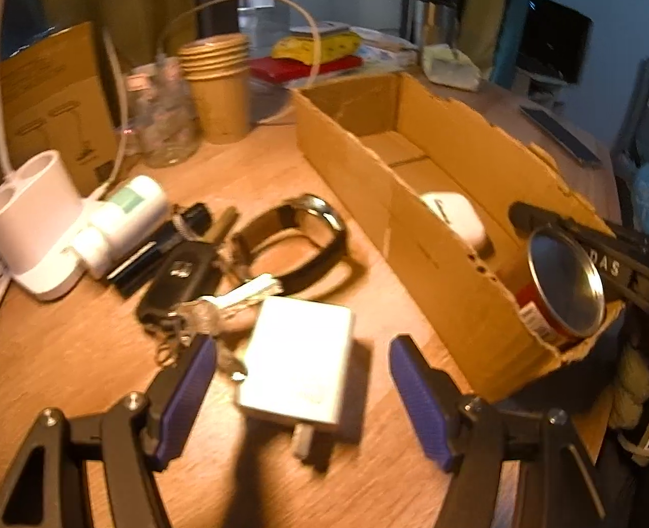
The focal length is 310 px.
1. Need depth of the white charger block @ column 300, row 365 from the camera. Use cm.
12.8
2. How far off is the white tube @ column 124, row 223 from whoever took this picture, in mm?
177
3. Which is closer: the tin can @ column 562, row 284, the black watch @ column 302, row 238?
tin can
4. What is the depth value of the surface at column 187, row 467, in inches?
4.5
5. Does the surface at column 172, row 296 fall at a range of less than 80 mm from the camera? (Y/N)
N.
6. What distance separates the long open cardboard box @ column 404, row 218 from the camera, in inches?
6.1
